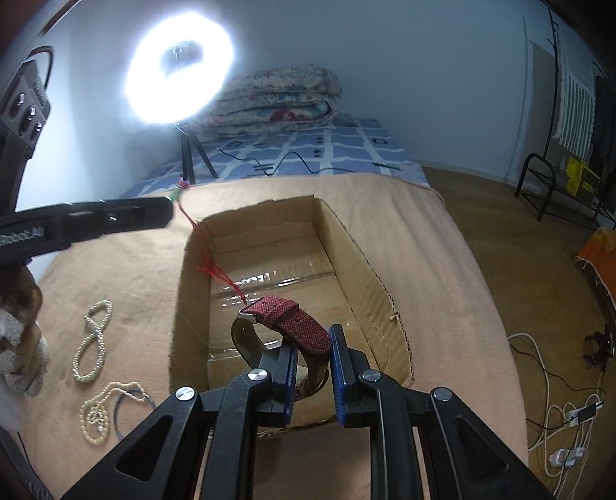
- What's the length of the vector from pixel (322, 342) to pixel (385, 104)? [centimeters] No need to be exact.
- about 160 centimeters
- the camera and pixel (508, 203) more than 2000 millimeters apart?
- no
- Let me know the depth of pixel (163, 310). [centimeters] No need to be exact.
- about 26 centimeters
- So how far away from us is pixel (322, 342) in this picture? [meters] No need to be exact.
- about 0.10 meters
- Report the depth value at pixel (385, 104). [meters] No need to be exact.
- about 1.19 meters
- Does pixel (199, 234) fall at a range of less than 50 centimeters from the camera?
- yes
